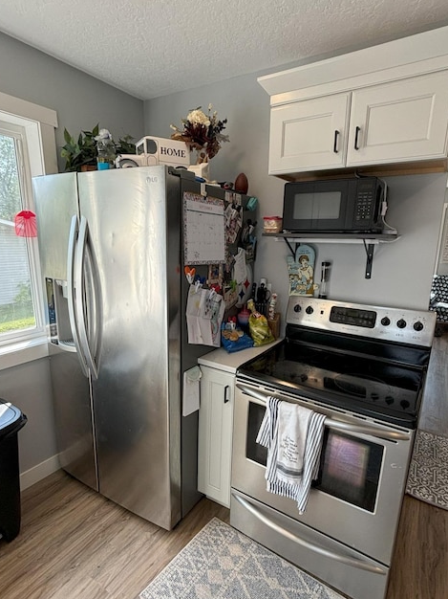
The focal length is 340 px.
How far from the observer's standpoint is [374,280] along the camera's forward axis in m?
1.91

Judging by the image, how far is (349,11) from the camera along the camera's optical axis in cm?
156

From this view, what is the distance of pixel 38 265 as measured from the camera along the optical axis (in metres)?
2.14

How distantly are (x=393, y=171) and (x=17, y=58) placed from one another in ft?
6.81

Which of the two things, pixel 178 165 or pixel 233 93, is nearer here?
pixel 178 165

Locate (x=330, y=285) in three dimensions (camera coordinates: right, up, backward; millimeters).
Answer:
(653, 77, -2056)

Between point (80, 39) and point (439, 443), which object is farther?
point (439, 443)

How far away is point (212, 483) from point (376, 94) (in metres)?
2.09

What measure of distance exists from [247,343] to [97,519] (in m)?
1.32

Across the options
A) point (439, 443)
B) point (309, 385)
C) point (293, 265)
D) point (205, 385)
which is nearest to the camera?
point (309, 385)

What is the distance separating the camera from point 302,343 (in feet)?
6.73

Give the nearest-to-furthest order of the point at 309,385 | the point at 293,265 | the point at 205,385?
1. the point at 309,385
2. the point at 205,385
3. the point at 293,265

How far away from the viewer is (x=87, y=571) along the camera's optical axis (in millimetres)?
1538

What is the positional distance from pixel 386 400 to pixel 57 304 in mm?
1785

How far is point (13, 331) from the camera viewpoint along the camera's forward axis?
2067mm

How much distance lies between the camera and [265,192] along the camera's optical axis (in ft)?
7.16

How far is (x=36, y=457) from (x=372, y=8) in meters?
3.01

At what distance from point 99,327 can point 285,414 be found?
1.03 meters

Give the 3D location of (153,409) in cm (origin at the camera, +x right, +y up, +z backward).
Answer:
(-35, -55, -164)

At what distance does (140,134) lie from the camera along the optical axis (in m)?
2.70

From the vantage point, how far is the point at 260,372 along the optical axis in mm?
1613

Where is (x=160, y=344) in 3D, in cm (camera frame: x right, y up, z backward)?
(-30, -22, -157)
